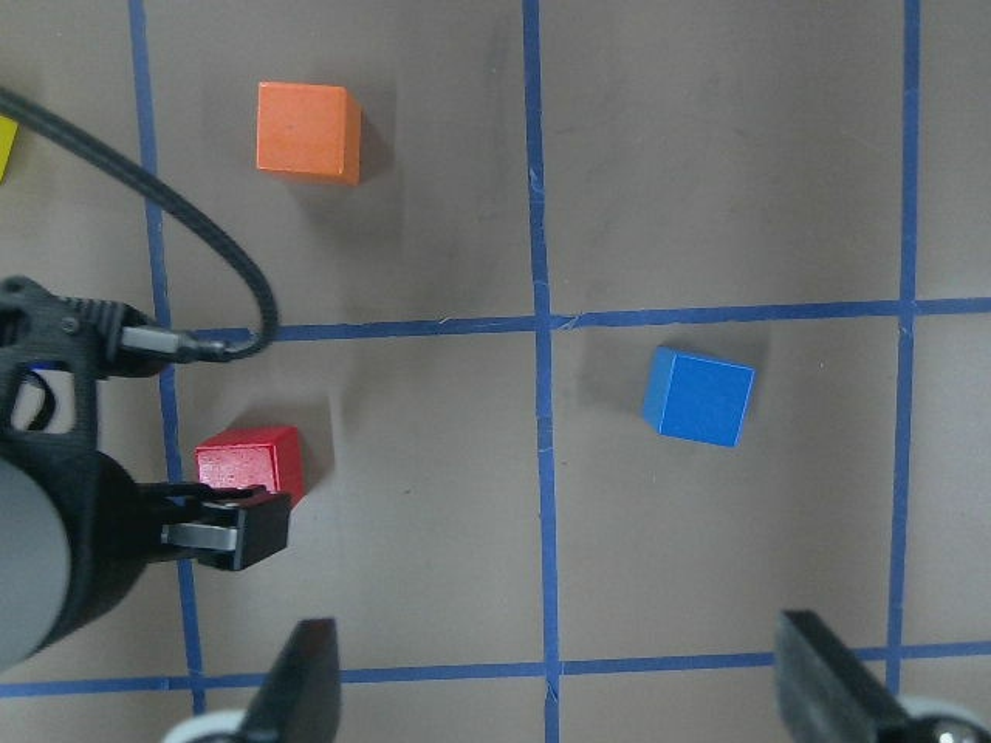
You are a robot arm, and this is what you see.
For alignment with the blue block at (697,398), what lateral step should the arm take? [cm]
Right 10.4 centimeters.

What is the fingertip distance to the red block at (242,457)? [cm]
31.2 centimeters.

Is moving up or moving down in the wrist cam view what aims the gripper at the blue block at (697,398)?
Up.

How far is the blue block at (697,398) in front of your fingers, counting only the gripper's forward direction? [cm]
26.6 centimeters.

